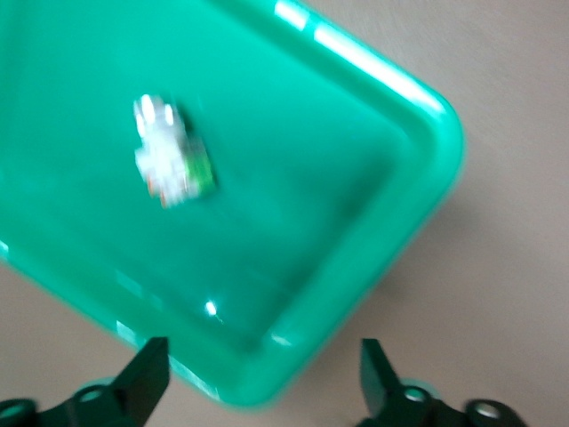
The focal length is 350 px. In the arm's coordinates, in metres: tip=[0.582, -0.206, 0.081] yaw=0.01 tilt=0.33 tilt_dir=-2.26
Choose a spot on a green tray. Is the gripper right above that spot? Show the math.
Green tray: pixel (418, 116)
Where the gripper would land: (300, 260)
Gap right in the picture ~ 0.070 m
Gap up in the picture ~ 0.101 m
Picture right, in the arm's axes = (cos(yaw), sin(yaw)) = (cos(0.01), sin(0.01)) = (1.000, 0.010)
Picture up, in the arm's axes = (-sin(yaw), cos(yaw)) = (-0.010, 1.000)
Move = gap right * picture right + gap up * picture up = 0.070 * (1.000, 0.010) + 0.101 * (-0.010, 1.000) = (0.069, 0.102) m
New position = tip + move = (0.582, -0.206) + (0.069, 0.102) = (0.651, -0.104) m
Distance to move = sqrt(0.069**2 + 0.102**2) = 0.123 m
Lined up (within 0.02 m)? 0.123 >= 0.02, so no
